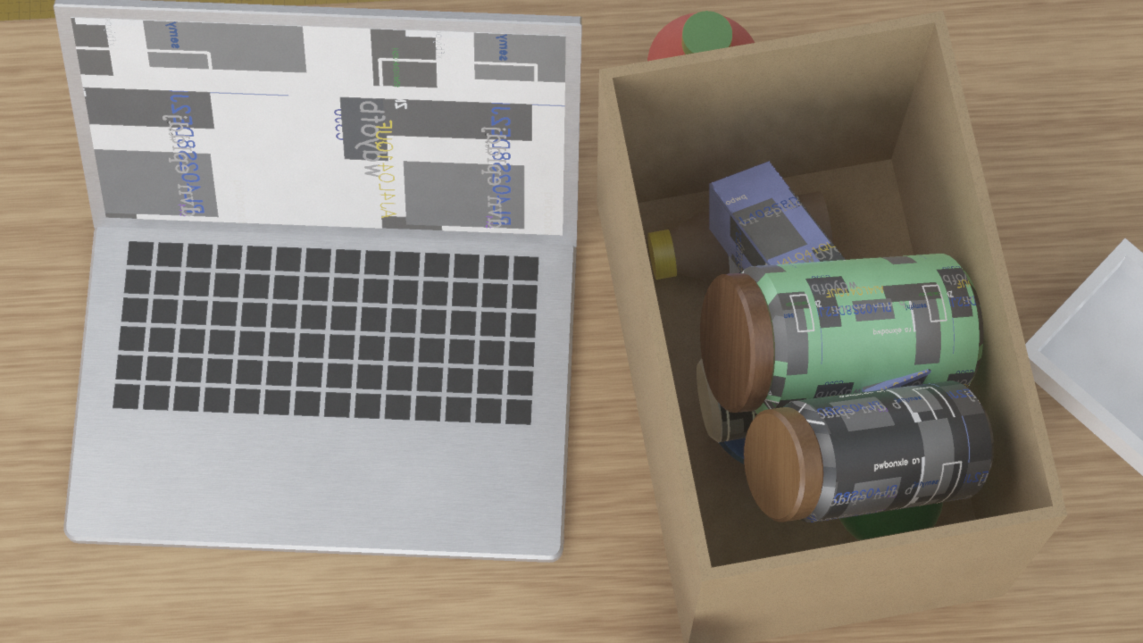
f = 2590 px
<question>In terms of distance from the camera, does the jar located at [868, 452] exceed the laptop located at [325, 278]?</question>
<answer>no</answer>
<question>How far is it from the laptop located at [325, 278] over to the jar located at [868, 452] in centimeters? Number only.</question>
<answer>41</answer>
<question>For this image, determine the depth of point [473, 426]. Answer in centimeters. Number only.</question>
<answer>162</answer>
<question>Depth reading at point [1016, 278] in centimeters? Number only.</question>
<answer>166</answer>
